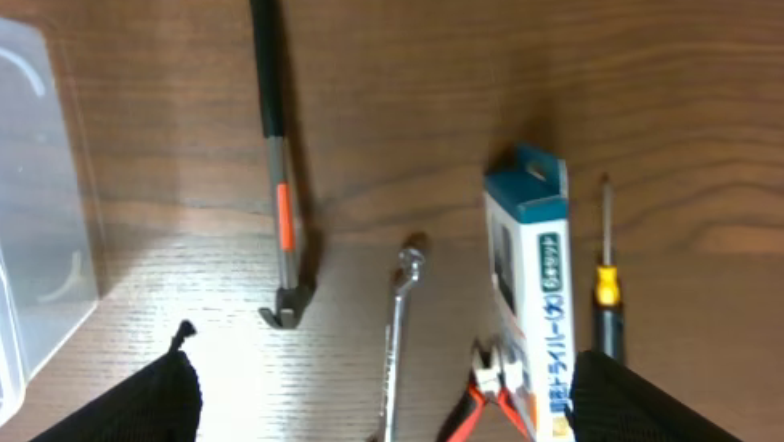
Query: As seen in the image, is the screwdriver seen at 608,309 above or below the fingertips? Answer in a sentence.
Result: In the image, the screwdriver seen at 608,309 is above the fingertips.
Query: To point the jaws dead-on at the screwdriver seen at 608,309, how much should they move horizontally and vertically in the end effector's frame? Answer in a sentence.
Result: The in-plane displacement from the gripper axis to the screwdriver seen at 608,309 amounts to 0.136 m right and 0.119 m down.
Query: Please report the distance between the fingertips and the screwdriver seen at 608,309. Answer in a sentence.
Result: Measured at the fingertips, my distance to the screwdriver seen at 608,309 is 0.261 m.
